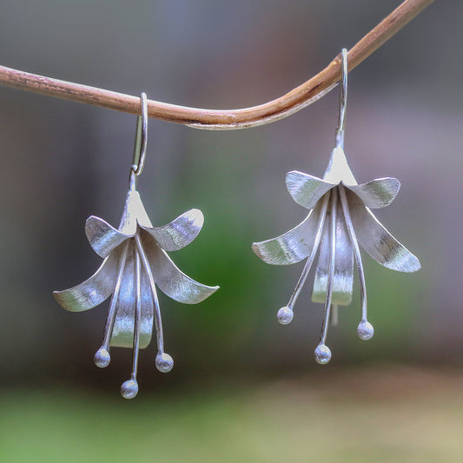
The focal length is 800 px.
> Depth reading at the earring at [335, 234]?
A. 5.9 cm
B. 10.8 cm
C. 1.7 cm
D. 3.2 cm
B
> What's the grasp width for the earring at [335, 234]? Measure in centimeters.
2.2 cm
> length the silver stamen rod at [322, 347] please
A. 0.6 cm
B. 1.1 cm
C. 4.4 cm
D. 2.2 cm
D
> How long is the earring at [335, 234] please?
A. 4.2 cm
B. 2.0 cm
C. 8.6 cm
A
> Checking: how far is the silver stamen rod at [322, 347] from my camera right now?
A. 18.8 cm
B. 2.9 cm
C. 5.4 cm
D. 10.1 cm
D
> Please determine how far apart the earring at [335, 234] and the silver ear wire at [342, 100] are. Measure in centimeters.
1.8 cm
